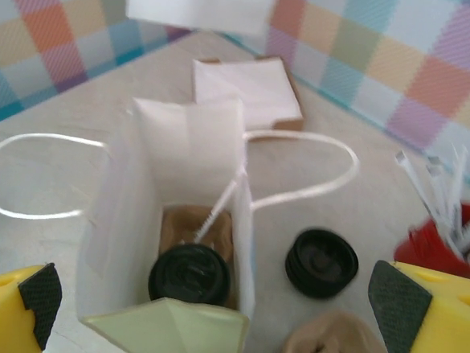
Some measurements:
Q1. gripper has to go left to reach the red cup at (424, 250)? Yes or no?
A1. No

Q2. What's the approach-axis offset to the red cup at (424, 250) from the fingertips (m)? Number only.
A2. 0.250

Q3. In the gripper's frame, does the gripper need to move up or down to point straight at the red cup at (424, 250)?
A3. down

